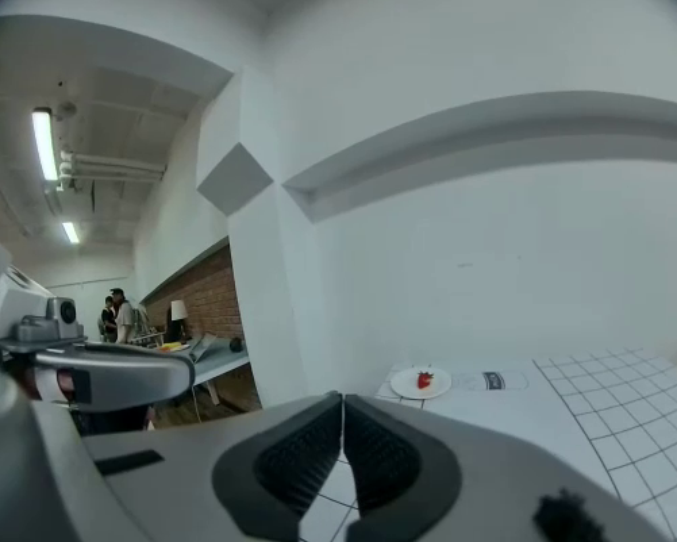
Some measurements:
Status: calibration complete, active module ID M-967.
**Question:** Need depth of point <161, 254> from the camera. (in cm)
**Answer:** 201.4 centimetres

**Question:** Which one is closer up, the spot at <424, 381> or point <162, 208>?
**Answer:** the spot at <424, 381>

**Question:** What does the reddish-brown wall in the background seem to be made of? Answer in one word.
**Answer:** Brick

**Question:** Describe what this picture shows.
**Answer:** A wide-angle view past a dark gripper shows a white table with a plate holding a small red item, white walls, and a room in the background with two people standing in it.

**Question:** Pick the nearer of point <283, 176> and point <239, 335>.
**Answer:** point <283, 176>

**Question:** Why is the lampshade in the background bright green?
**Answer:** The lampshade isn't green; it is white or cream.

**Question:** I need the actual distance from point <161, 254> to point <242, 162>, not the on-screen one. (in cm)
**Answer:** 216.6 centimetres

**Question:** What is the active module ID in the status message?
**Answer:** The active module ID is M-967.

